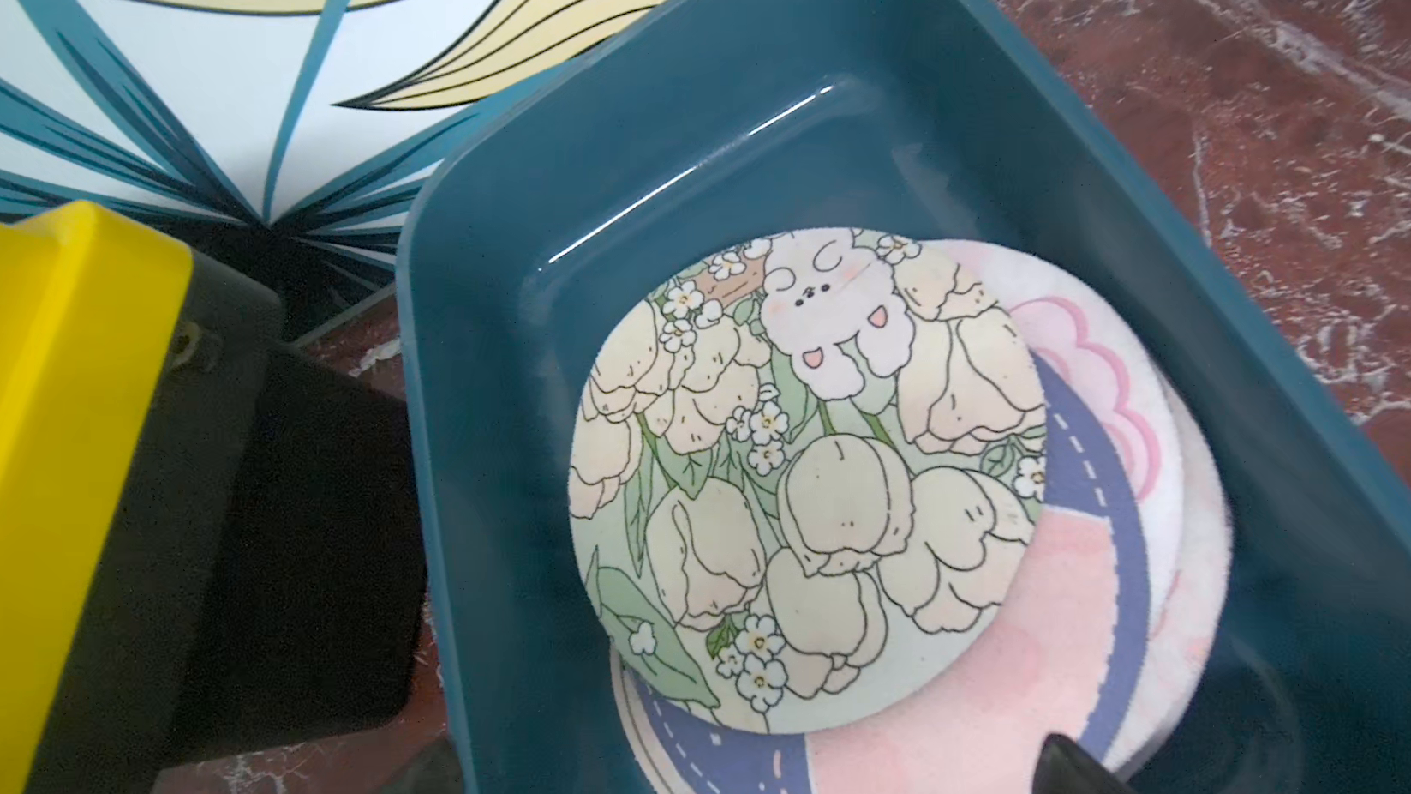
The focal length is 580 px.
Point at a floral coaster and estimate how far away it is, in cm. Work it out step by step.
Pixel: (807, 451)
Opposite edges: (787, 233), (831, 727)
Apparent span = sqrt((831 - 787)^2 + (727 - 233)^2) = 496 px
Physical span: about 17.6 cm
Distance from the camera = focal length * physical span / apparent span = 580 * 17.6 / 496 = 20.6 cm
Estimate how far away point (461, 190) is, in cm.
26.6
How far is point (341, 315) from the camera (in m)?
0.389
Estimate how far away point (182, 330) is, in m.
0.185
